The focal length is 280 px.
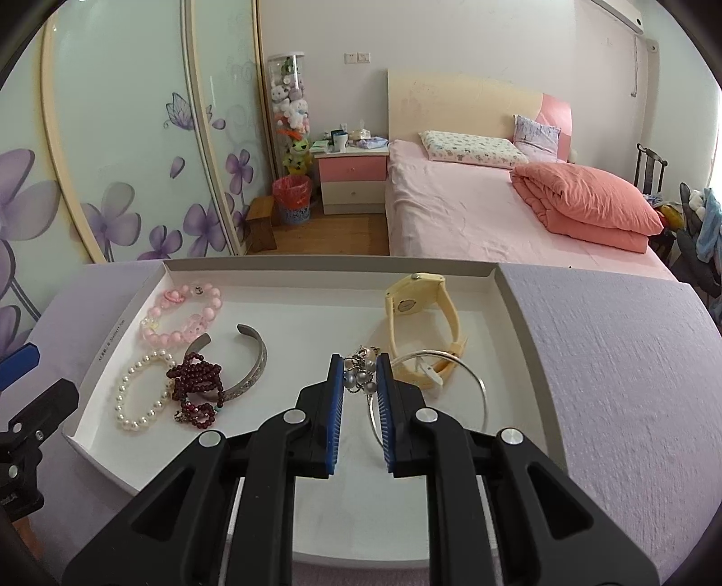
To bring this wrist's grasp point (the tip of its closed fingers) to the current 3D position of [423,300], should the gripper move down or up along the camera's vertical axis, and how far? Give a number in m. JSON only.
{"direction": "up", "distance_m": 0.030}

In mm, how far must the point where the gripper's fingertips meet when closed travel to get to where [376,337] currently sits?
74

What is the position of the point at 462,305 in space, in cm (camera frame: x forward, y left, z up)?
(22.1, -8.5, -1.1)

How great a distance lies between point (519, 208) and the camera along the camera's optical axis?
1029mm

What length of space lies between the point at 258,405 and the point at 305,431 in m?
0.112

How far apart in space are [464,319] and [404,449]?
165 mm

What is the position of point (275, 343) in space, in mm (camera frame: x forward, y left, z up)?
(201, 63, -38)

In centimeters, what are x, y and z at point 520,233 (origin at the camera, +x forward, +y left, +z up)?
(88.1, -58.8, 21.6)

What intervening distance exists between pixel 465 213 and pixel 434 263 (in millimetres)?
874

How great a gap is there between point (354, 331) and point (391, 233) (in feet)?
3.844

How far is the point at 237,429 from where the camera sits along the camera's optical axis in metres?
0.150

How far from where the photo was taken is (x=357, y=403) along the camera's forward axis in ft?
0.541

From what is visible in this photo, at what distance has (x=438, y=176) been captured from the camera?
4.110 feet

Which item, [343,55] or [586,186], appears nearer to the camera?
[586,186]

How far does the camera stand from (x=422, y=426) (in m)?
0.069

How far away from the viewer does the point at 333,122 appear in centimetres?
172.9

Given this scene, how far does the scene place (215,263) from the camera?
237mm

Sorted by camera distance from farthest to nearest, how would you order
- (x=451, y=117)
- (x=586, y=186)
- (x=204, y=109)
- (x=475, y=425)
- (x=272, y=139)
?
(x=272, y=139) > (x=451, y=117) > (x=204, y=109) > (x=586, y=186) > (x=475, y=425)

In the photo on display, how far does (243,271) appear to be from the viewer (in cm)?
23.9

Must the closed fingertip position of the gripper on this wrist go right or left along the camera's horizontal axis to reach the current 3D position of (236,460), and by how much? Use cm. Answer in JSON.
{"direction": "left", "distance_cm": 3.4}

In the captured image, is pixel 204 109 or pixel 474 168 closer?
pixel 204 109

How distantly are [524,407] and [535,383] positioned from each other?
18 millimetres

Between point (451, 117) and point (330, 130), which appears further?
point (330, 130)

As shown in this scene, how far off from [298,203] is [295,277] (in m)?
1.595

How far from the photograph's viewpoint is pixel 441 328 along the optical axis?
0.677 ft

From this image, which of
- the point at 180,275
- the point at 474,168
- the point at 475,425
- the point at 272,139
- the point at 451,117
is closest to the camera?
the point at 475,425

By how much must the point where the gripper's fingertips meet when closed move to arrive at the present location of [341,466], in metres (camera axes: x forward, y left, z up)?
(0.006, 0.012, -0.062)
